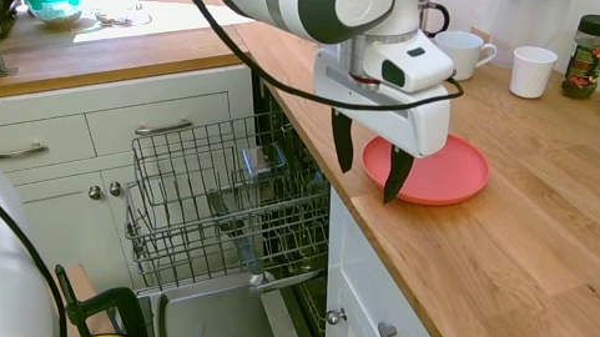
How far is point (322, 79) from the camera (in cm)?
62.2
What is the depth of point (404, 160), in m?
0.57
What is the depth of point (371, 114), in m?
0.56
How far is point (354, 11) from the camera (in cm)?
41.8
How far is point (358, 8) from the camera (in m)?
0.42
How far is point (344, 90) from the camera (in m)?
0.59
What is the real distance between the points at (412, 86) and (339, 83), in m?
0.14
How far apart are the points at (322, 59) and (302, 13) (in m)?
0.20
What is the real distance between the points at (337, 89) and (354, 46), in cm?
10.1
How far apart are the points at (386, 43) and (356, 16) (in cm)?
8.3
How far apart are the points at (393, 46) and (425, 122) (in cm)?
8.5
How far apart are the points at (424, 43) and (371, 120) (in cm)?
10.8
